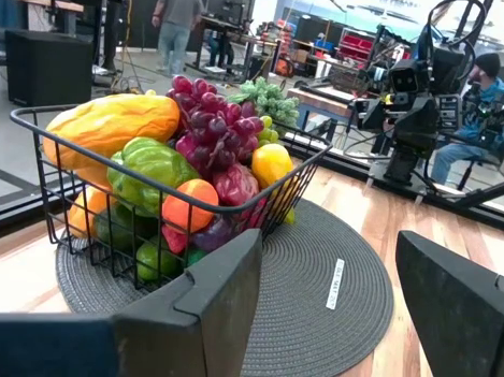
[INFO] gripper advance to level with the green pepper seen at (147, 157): 0.168 m
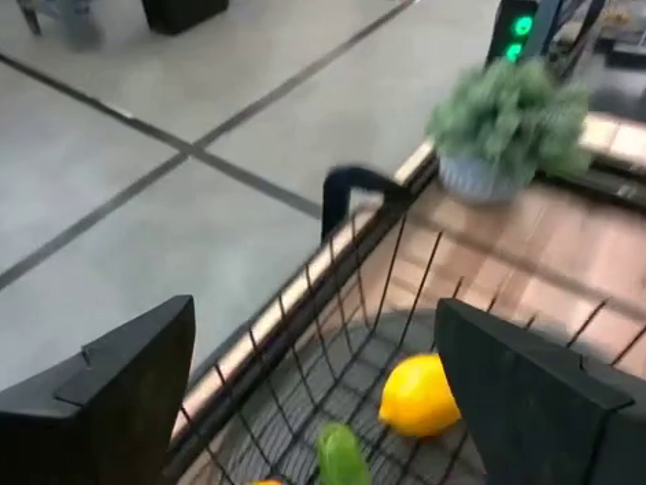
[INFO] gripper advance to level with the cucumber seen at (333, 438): 0.137 m
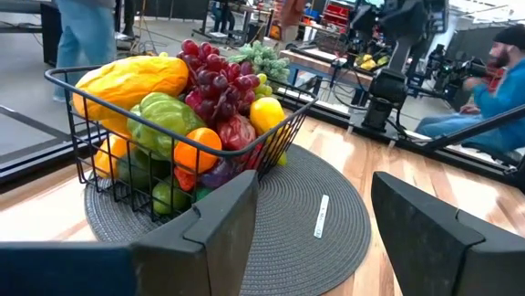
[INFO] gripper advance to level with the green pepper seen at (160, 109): 0.168 m
